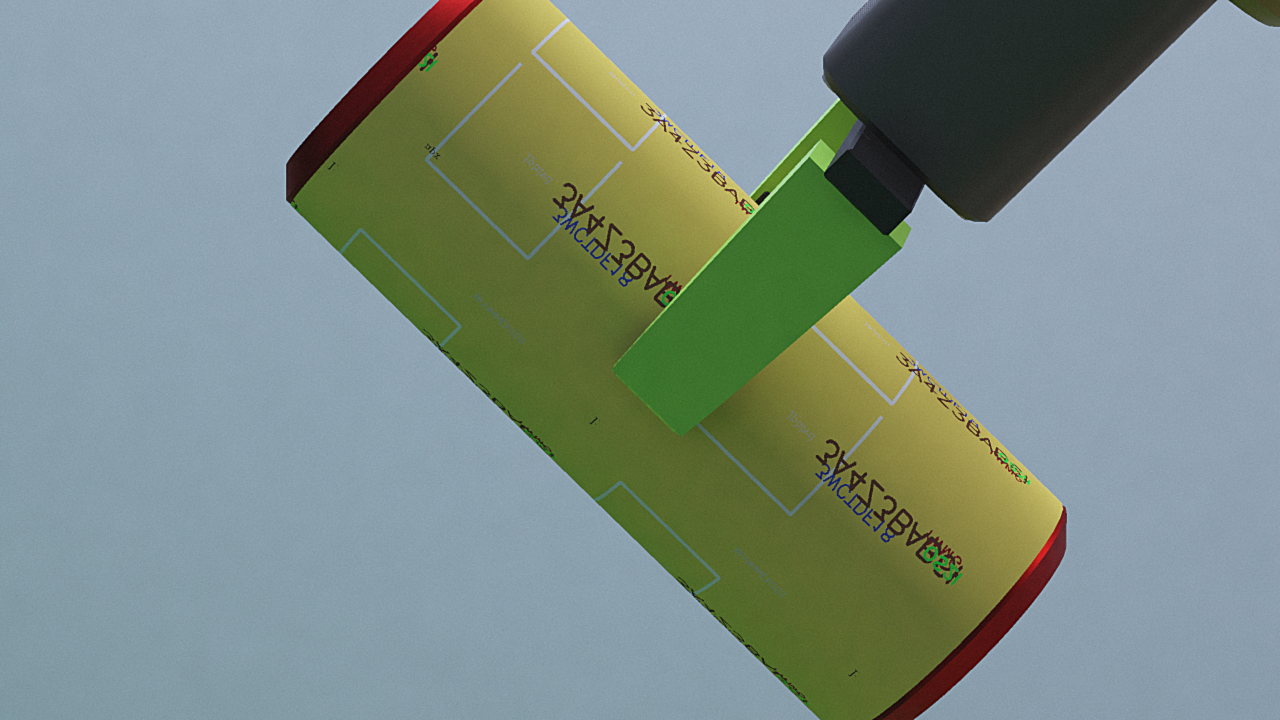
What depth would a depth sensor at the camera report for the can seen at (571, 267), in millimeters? Somewhere near 573mm.
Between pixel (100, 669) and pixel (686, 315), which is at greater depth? Pixel (100, 669) is more distant.
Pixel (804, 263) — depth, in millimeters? Close to 552mm.
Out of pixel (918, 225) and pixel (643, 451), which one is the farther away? Pixel (918, 225) is farther.
